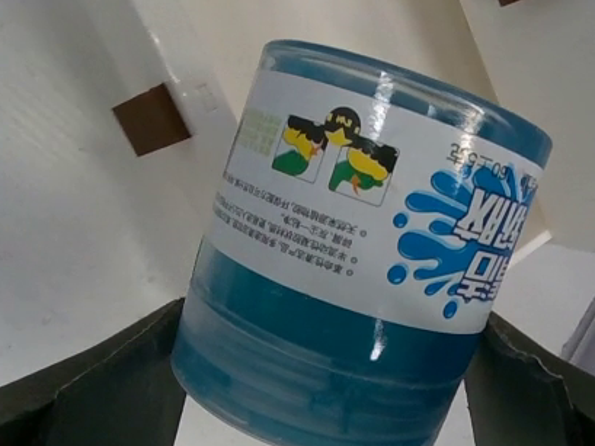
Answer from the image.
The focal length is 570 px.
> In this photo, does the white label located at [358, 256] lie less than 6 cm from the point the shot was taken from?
no
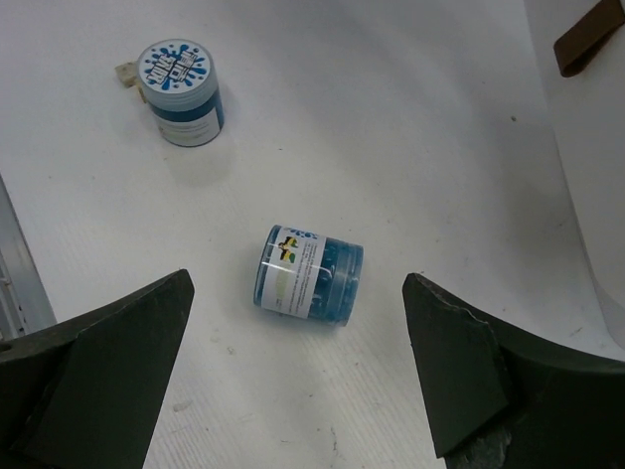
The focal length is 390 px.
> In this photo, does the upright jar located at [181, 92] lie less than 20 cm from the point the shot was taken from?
no
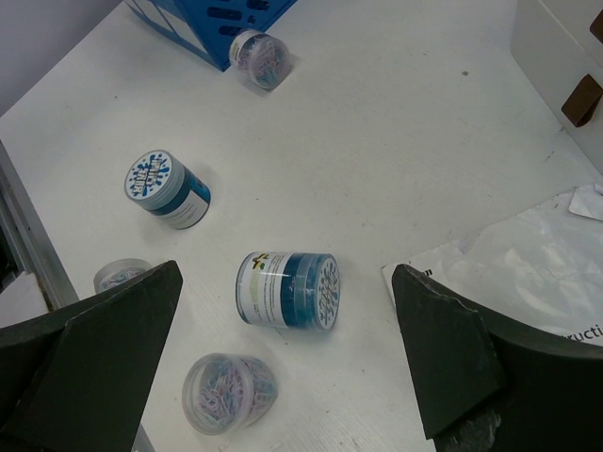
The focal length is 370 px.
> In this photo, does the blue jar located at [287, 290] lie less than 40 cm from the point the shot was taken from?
yes
